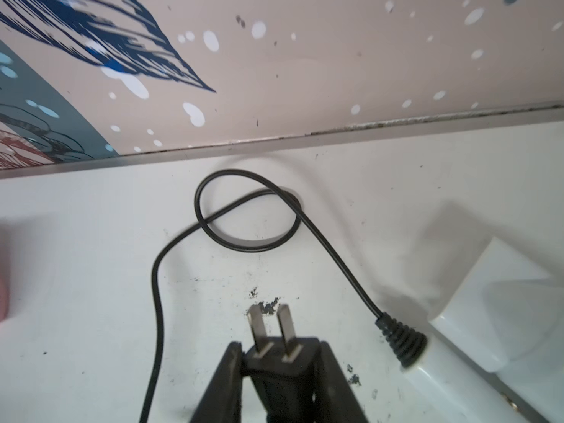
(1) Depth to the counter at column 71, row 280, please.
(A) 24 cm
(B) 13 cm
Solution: (A)
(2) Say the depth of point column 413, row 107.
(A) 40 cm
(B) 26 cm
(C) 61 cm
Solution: (B)
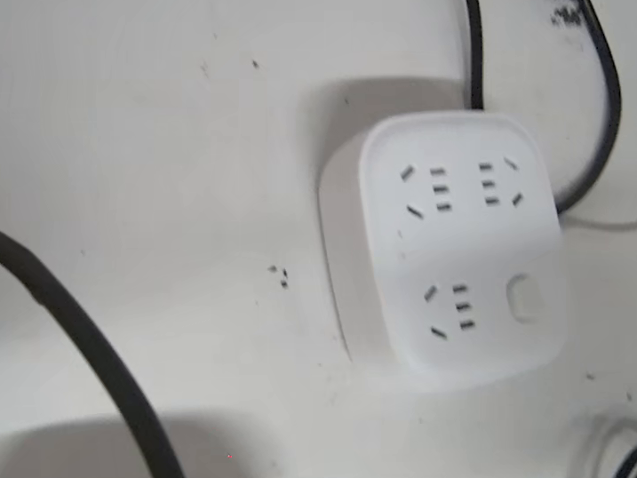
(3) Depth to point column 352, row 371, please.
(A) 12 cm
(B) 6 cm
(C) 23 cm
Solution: (C)
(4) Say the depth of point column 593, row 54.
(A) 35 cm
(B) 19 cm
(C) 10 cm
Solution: (A)
